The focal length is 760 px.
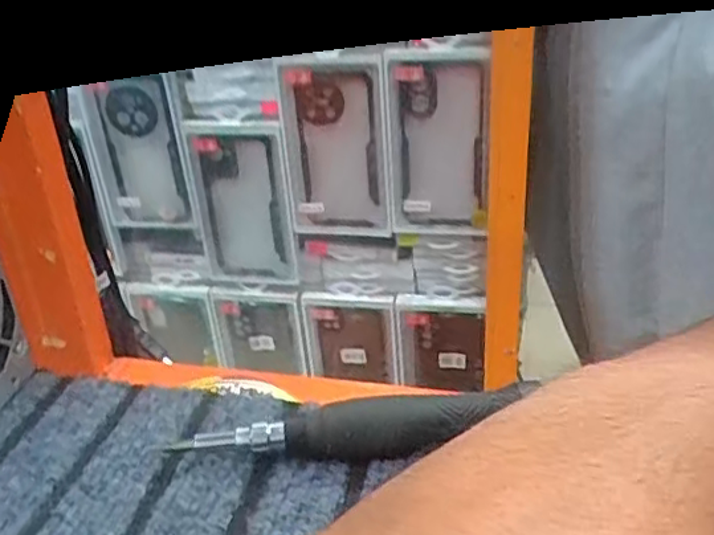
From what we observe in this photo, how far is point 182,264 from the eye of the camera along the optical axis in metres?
0.884

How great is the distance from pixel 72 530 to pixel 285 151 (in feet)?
1.822

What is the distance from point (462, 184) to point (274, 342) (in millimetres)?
306

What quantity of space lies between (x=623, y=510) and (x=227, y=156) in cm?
71.4

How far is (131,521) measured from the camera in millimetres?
266

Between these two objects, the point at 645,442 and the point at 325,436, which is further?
the point at 325,436

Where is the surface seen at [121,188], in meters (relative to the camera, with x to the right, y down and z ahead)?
(-0.262, -0.087, 0.841)

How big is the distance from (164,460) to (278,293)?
23.12 inches

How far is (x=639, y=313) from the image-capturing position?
822 mm

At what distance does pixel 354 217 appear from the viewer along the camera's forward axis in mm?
802

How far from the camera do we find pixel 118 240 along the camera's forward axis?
0.879 meters

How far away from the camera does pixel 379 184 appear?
782 mm

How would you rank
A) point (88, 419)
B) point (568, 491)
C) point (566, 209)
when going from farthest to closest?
1. point (566, 209)
2. point (88, 419)
3. point (568, 491)

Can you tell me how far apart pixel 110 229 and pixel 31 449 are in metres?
0.604

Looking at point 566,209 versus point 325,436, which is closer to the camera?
point 325,436

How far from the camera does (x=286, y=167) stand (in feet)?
2.583

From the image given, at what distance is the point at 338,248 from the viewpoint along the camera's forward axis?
2.761ft

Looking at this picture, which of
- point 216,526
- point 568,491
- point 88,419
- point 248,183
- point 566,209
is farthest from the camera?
point 566,209

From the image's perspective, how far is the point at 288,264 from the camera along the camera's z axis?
85.3 cm

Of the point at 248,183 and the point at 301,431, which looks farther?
the point at 248,183

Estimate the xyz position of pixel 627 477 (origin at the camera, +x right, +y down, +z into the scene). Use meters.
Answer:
(0.043, 0.034, 0.121)

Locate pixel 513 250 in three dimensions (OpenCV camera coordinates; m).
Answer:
(0.217, -0.023, 1.050)

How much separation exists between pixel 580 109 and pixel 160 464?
53.2 cm
